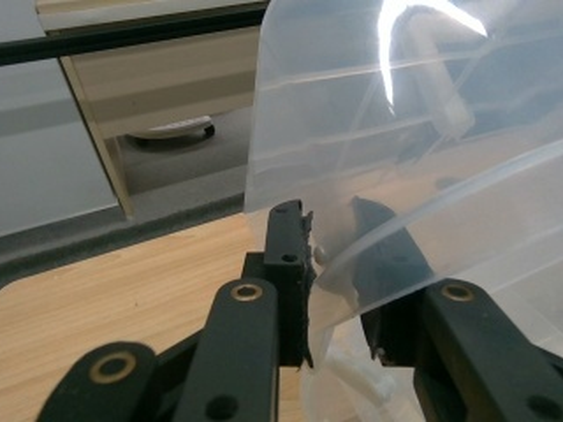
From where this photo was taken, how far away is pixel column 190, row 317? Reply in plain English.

Pixel column 190, row 317 is at a depth of 367 mm.

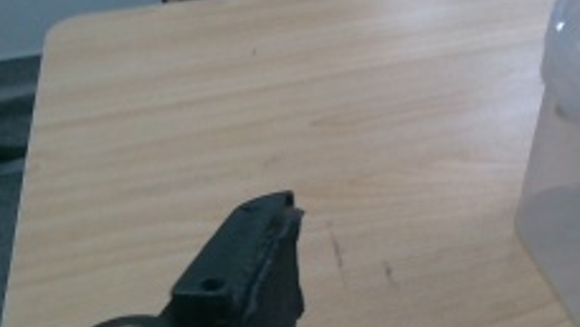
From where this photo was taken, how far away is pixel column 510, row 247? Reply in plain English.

Pixel column 510, row 247 is at a depth of 256 mm.

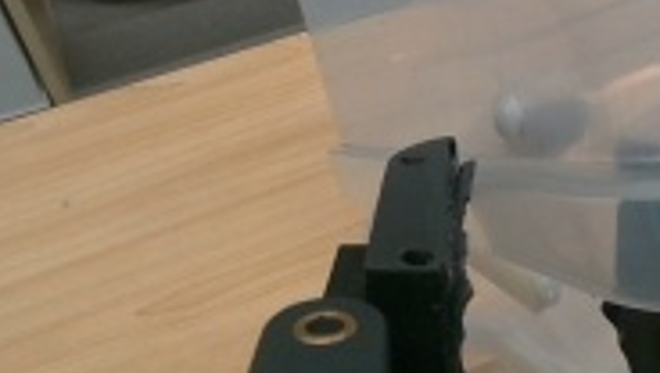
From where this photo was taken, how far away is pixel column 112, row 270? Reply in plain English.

Pixel column 112, row 270 is at a depth of 368 mm.

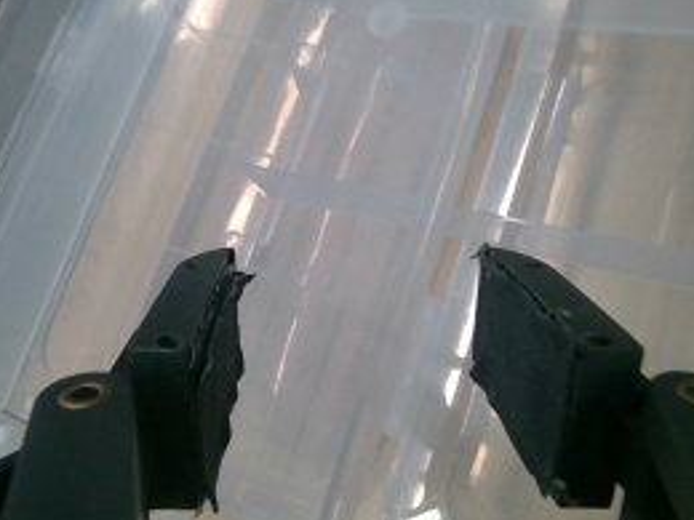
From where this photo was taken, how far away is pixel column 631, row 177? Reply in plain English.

Pixel column 631, row 177 is at a depth of 302 mm.

